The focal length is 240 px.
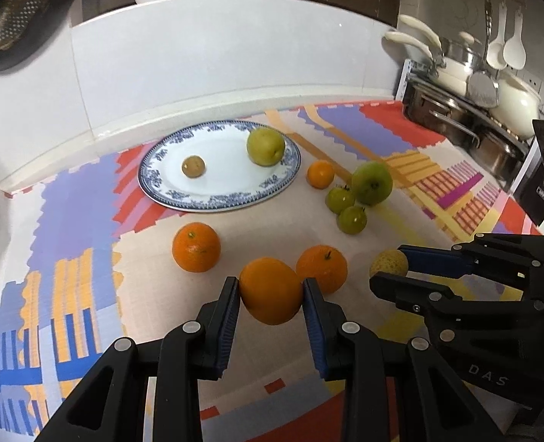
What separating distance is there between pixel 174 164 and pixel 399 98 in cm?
59.3

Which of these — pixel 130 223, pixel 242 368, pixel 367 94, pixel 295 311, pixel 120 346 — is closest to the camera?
pixel 120 346

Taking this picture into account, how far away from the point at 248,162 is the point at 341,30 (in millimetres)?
364

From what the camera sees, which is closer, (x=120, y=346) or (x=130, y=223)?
(x=120, y=346)

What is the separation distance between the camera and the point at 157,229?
222 mm

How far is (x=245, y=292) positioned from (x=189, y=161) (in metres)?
0.207

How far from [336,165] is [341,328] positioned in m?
0.276

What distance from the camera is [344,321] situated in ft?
0.278

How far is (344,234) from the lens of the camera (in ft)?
0.752

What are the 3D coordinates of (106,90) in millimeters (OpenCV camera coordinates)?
(-255, -204, 254)

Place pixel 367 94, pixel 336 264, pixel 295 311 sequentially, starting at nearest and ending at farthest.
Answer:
pixel 295 311 < pixel 336 264 < pixel 367 94

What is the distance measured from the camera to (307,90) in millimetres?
428

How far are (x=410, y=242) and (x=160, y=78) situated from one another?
41.8 centimetres

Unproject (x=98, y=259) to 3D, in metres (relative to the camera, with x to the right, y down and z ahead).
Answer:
(-0.177, 0.039, 0.190)

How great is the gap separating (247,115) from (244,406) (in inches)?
16.71

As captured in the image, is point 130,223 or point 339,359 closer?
point 339,359

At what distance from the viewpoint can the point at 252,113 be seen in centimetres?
40.2

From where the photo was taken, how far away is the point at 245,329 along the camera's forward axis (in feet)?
0.527

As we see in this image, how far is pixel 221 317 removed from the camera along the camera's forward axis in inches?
3.44

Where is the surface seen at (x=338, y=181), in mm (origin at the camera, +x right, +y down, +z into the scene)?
(86, -51, 290)

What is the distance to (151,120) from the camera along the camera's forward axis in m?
0.327

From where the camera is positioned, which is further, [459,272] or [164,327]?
[164,327]

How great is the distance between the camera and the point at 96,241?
0.205 meters
